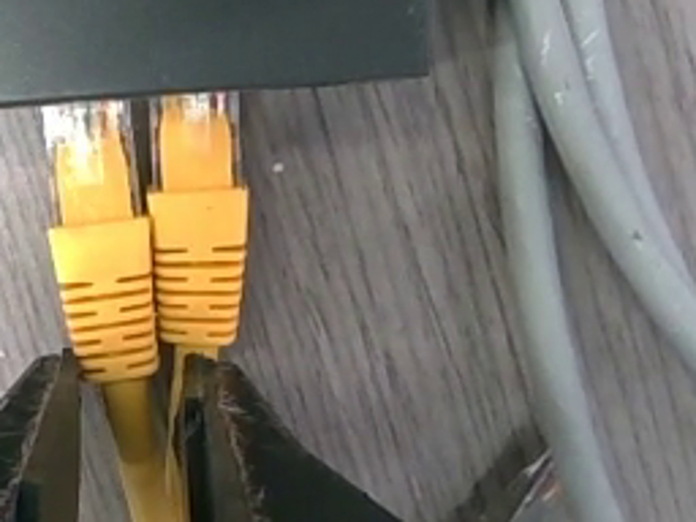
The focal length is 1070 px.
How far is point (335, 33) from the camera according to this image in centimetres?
12.6

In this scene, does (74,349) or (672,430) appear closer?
(74,349)

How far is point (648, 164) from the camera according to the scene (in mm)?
164

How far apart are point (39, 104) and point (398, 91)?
0.055m

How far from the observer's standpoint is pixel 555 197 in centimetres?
16.2

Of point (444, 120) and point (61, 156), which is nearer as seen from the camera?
point (61, 156)

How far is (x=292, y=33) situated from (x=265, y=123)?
0.094 ft

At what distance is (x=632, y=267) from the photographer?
0.486 ft

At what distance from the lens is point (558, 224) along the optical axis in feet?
0.533

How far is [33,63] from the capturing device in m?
0.121

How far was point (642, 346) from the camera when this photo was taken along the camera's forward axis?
6.59 inches

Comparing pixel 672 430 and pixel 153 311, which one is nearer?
pixel 153 311

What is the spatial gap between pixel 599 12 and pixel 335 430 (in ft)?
0.226

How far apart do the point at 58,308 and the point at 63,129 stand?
32 millimetres

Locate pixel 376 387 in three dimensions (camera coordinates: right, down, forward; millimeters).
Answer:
(4, 19, 161)

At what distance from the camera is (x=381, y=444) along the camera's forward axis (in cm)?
16.3

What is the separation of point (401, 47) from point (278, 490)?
0.057m

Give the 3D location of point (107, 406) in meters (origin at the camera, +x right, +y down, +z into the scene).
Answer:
(-0.033, 0.020, 0.145)

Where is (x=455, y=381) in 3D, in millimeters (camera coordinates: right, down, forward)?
(15, 18, 163)

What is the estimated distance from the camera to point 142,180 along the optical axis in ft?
0.463
